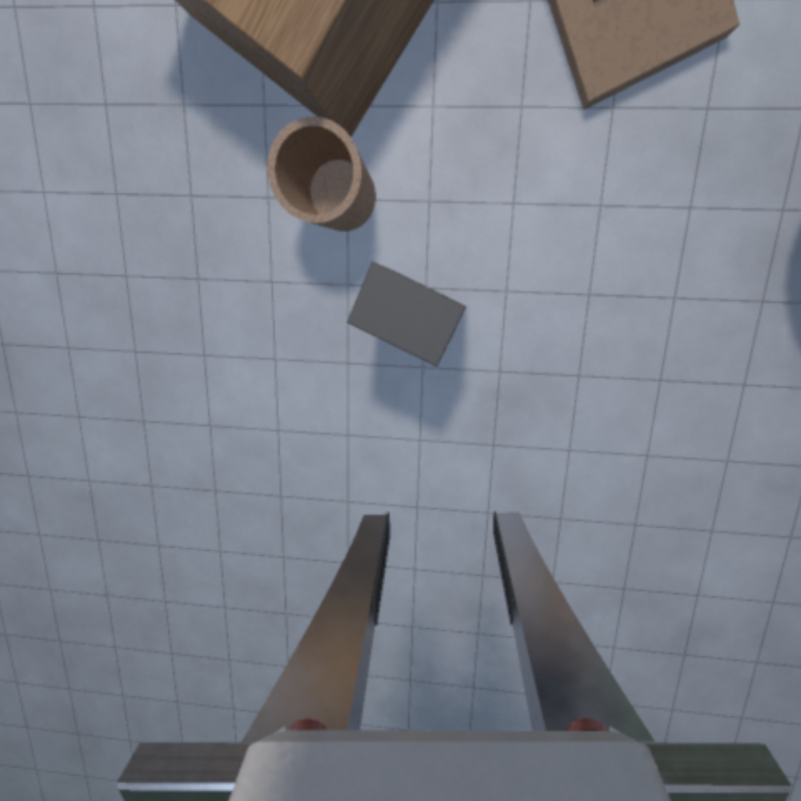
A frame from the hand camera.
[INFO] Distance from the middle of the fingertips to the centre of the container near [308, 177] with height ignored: 136 millimeters
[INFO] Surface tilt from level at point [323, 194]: 0°
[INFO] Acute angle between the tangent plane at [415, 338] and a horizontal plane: 0°
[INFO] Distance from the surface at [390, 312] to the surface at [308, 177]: 106 millimeters
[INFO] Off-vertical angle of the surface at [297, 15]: 90°
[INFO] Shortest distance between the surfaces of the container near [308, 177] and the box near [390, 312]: 30 millimeters
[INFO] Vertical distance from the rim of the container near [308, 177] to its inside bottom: 41 millimeters
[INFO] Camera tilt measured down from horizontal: 75°
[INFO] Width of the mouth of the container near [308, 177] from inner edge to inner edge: 38 millimeters
